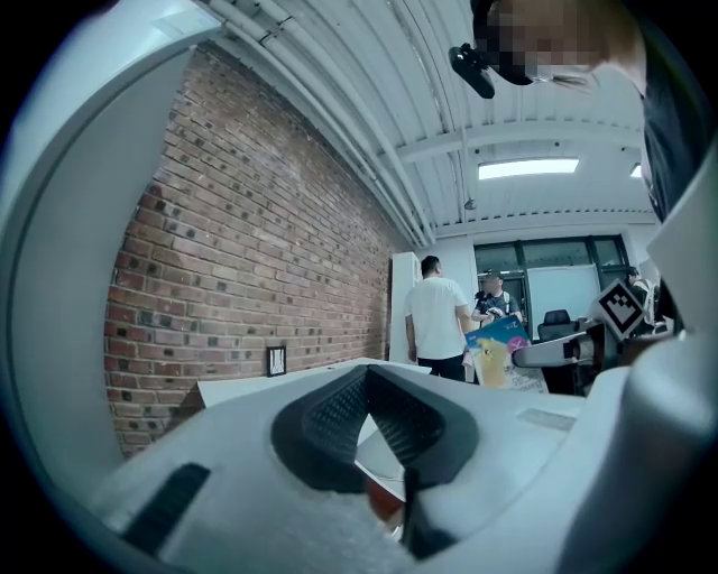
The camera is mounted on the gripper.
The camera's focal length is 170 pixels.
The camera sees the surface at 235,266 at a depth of 0.66 metres.
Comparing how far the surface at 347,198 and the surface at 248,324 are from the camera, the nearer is the surface at 248,324.
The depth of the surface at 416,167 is 1.87 metres.
